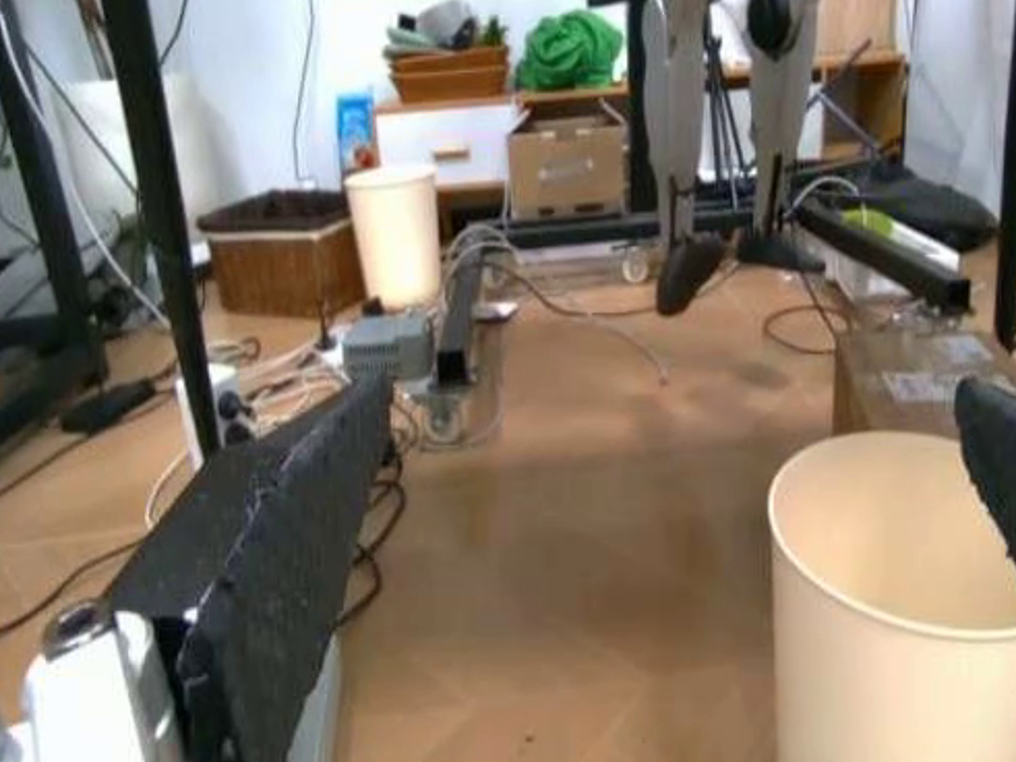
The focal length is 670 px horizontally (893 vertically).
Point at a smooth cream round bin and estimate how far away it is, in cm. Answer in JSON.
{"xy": [394, 197], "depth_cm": 174.0}
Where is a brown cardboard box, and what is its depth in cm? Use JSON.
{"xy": [563, 162], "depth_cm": 204.6}
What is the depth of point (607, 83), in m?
2.21
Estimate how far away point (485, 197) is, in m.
2.31
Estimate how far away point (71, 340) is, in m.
1.51
